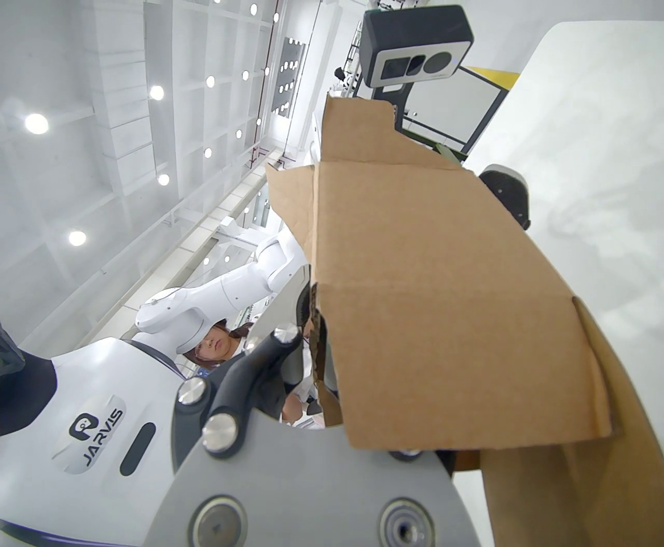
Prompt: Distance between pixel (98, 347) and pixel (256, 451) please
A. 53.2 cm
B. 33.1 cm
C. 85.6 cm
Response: A

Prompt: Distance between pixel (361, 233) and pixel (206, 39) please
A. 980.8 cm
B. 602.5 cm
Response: B

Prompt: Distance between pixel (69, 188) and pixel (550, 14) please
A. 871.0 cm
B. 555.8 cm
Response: B

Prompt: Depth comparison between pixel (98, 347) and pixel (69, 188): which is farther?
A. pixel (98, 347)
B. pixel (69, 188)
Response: B

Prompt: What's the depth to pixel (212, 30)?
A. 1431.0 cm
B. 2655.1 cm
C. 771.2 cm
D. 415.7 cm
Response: D

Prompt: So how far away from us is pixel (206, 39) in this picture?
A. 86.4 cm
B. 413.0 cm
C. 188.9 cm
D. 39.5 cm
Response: B

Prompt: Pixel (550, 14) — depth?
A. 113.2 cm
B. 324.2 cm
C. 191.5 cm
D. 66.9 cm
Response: A

